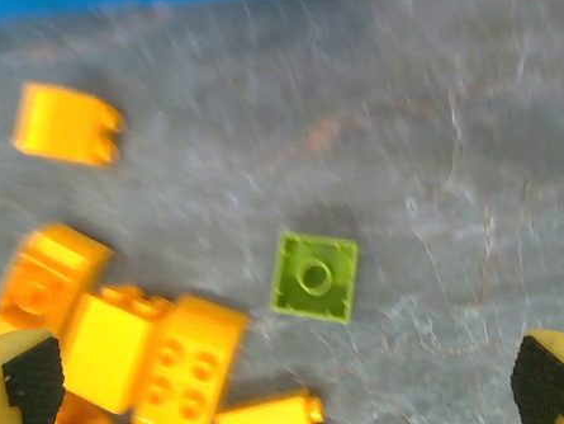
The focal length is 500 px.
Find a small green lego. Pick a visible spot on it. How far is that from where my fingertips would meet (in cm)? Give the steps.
Where the fingertips would meet: at (287, 352), depth ~ 9.3 cm
Small green lego: at (314, 274), depth ~ 20.4 cm
Forward = object depth - fingertip depth = 20.4 - 9.3 = 11.1 cm
Right of the fingertips ~ 1.2 cm
Down from the fingertips ~ 1.0 cm
Total distance = sqrt(forward**2 + right**2 + down**2) = sqrt(11.1**2 + 1.2**2 + 1.0**2) = 11.2 cm
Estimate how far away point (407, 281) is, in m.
0.216
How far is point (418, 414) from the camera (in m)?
0.205
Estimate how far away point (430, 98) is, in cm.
22.9
